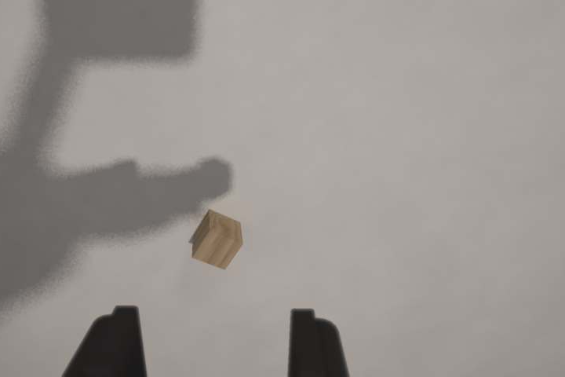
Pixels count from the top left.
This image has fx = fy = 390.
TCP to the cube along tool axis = 111 mm
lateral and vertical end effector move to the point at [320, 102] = right 38 mm, up 32 mm
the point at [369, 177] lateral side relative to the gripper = right
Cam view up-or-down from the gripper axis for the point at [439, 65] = up
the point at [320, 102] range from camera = 194 mm
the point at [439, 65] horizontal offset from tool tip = right 96 mm
